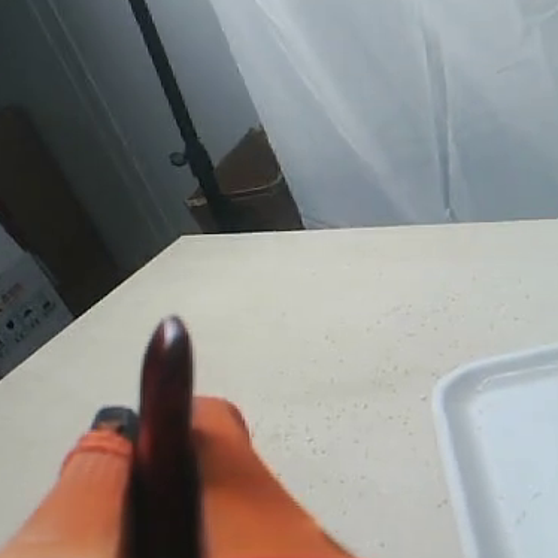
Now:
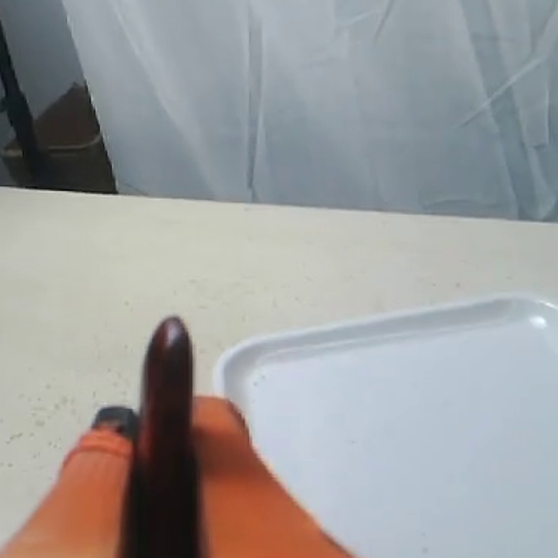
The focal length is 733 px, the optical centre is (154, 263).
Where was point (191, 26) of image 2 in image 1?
[365, 53]
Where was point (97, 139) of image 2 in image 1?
[279, 178]
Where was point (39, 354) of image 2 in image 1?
[245, 393]
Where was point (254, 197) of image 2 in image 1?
[452, 217]
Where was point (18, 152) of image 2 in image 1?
[203, 201]
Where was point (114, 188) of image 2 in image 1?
[300, 224]
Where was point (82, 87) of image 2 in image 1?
[259, 130]
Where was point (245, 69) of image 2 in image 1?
[427, 87]
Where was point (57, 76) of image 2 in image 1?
[234, 124]
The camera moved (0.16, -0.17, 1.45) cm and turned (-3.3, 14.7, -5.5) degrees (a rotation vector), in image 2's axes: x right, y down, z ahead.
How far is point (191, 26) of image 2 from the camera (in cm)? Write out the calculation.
Same point in image 1: (365, 53)
Lens distortion: small
With the camera's turn undone = (365, 53) rotated by (3.3, -14.7, 5.5) degrees = (194, 28)
Disparity in x = 194 − 191 = 3 px, too small to triangulate
Estimated depth ≈ 74.6 cm
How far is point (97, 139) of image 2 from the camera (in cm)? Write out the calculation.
Same point in image 1: (279, 178)
Lens distortion: small
With the camera's turn undone = (279, 178) rotated by (3.3, -14.7, 5.5) degrees = (100, 139)
Disparity in x = 100 − 97 = 3 px, too small to triangulate
Estimated depth ≈ 90.9 cm
